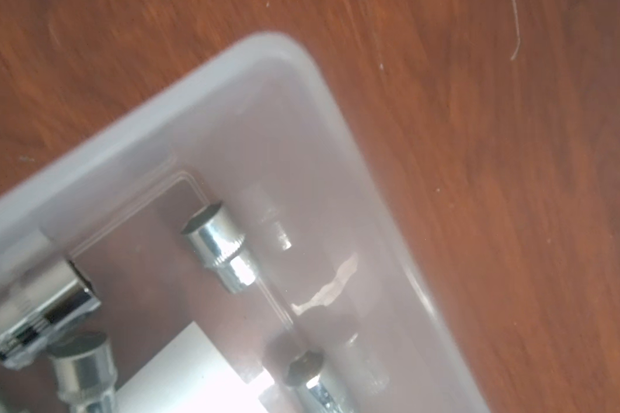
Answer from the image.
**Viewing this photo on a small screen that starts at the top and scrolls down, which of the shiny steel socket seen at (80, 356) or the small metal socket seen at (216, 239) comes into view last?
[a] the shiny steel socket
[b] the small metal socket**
[a]

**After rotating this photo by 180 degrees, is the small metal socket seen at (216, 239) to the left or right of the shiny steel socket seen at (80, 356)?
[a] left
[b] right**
[a]

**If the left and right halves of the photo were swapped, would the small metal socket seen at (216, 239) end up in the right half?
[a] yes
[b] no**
[a]

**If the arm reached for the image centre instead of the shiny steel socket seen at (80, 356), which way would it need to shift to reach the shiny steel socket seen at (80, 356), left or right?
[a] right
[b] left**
[b]

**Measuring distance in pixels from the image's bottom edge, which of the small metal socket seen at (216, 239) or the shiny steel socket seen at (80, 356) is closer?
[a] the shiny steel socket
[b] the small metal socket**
[a]

